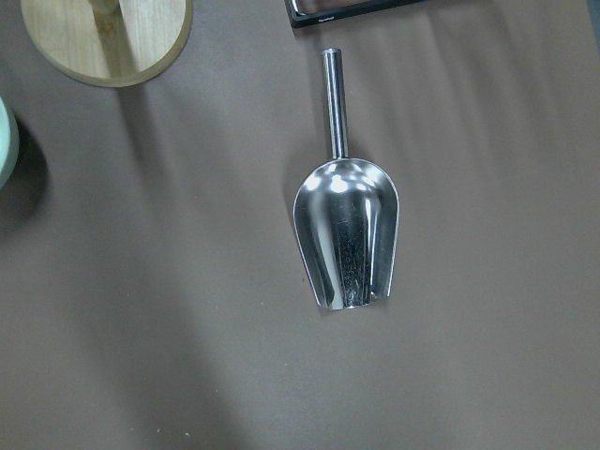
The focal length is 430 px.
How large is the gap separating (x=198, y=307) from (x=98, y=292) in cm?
9.1

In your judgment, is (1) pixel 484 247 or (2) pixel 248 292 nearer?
(2) pixel 248 292

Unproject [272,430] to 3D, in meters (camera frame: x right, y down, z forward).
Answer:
(-0.028, 0.201, 0.420)

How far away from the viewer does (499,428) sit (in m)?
0.45

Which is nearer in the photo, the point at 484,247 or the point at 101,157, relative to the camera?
the point at 101,157

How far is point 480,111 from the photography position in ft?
1.46

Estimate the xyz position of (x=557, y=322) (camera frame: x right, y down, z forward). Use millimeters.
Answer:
(269, 104, 455)

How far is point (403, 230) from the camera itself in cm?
43.6

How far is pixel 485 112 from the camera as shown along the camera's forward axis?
0.45 m

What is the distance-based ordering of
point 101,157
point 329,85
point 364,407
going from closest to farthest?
point 329,85 < point 101,157 < point 364,407

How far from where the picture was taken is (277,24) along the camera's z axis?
420 mm

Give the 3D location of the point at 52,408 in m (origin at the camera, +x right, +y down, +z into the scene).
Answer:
(-0.228, 0.169, 0.396)

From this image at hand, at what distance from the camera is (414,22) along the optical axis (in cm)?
43.6

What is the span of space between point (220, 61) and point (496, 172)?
0.30 metres

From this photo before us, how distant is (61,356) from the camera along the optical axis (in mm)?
397

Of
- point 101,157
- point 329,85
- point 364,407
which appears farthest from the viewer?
point 364,407

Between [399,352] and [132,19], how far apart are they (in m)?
0.41

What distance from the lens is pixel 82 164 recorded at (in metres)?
0.40

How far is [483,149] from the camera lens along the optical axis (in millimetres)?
445

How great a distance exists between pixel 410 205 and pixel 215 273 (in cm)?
20.4

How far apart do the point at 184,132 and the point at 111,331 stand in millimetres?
198

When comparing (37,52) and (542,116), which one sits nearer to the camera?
(37,52)

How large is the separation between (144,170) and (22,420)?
0.25 m
